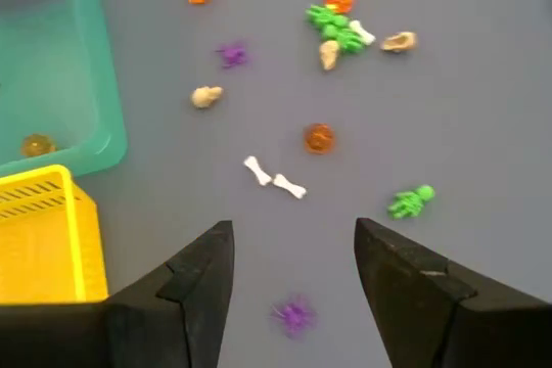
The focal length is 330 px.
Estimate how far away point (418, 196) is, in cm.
24.9
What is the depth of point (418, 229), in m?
0.253
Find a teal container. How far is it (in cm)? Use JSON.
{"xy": [27, 78], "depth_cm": 28.9}
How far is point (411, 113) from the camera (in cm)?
27.2
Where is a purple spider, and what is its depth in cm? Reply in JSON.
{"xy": [294, 313], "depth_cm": 24.2}
